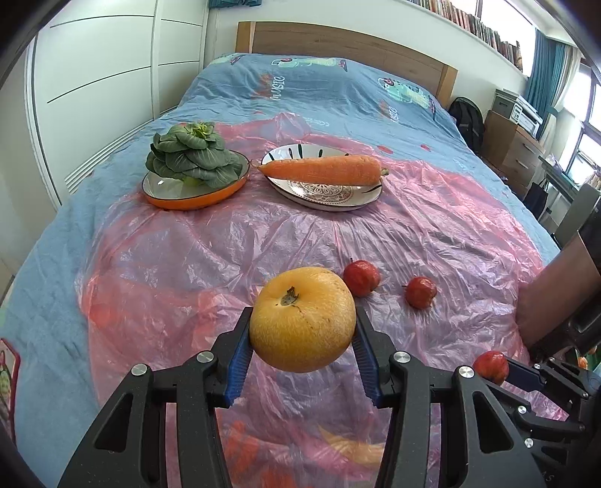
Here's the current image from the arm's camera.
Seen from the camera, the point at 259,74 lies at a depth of 773 millimeters.
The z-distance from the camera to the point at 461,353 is 176 millimeters.
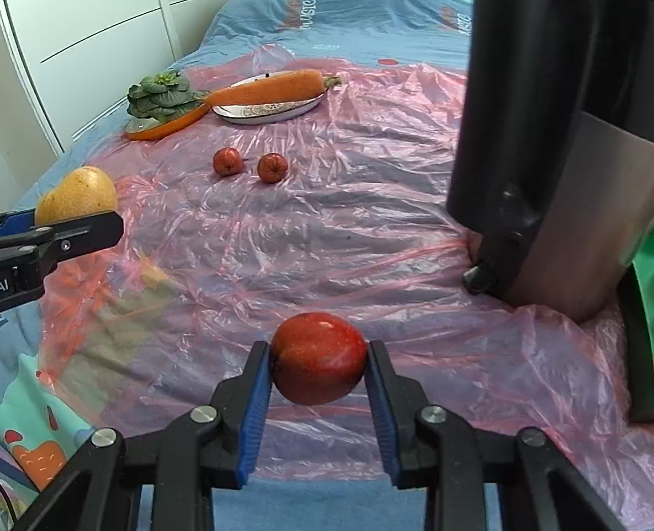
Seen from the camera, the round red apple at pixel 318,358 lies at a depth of 104 millimeters.
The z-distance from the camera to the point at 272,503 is 155 millimeters.
